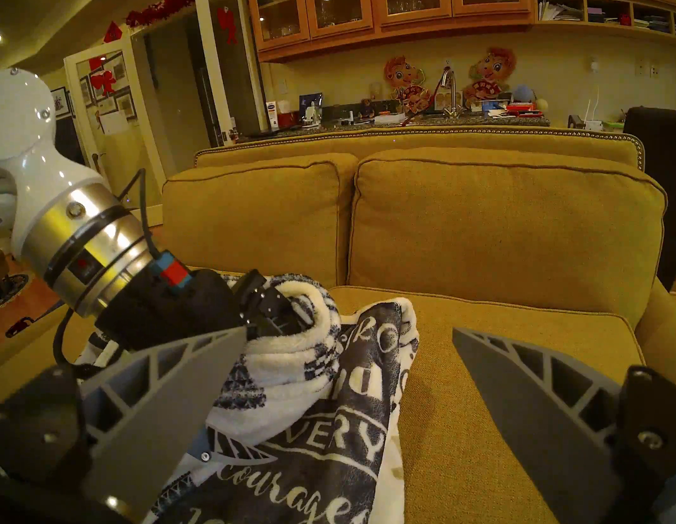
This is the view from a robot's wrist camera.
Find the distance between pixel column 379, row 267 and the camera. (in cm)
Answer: It's about 65.6 cm away.
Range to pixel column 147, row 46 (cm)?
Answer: I'd say 282.8 cm.
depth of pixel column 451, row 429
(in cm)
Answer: 33.4 cm or so.
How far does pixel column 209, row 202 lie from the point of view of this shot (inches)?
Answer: Its depth is about 32.7 in.
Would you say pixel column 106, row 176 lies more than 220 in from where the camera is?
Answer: No.
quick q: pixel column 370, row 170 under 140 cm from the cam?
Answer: Yes.
